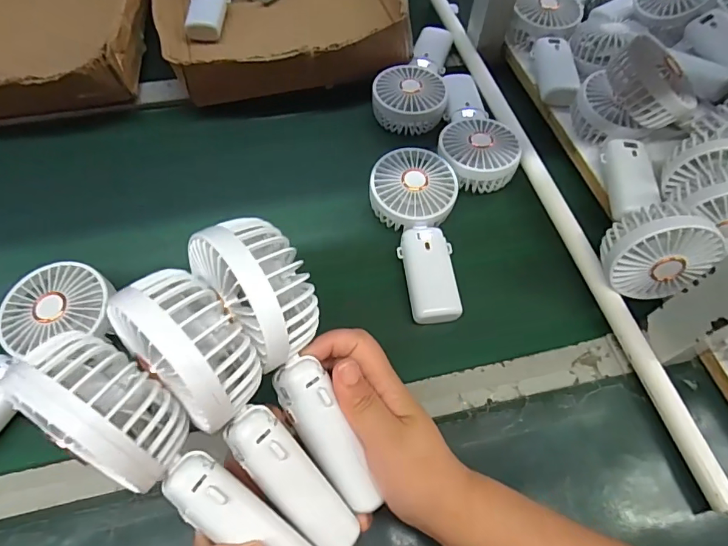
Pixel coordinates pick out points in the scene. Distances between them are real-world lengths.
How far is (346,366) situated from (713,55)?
561mm

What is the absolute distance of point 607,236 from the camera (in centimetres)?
40.7

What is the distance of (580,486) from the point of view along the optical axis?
0.361 metres

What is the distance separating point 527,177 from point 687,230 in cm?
17.0

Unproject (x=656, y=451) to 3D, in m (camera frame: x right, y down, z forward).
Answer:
(0.235, 0.143, 0.372)

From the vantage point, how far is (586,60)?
1.763 ft

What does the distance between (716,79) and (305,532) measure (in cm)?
57.7

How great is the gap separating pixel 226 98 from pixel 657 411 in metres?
0.541

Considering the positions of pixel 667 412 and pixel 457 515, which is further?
pixel 667 412

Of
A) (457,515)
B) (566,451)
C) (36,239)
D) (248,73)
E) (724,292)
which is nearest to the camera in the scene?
(457,515)

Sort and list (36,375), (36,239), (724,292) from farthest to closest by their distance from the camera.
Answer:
(36,239), (724,292), (36,375)

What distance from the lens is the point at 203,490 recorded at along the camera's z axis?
22.9 centimetres

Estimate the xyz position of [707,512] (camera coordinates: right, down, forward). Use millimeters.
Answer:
(258, 180, 349)

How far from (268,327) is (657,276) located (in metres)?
0.336

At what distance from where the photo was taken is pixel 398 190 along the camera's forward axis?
0.464 m

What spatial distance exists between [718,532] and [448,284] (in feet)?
0.901

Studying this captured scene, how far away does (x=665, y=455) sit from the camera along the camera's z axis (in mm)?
369

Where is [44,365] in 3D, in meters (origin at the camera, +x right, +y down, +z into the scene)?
(-0.145, 0.042, 0.210)

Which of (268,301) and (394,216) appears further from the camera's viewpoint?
(394,216)

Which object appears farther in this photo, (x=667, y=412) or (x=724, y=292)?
(x=667, y=412)

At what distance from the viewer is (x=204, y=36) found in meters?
0.613

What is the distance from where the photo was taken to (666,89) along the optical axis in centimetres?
41.4

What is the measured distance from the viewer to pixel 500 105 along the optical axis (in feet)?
1.793
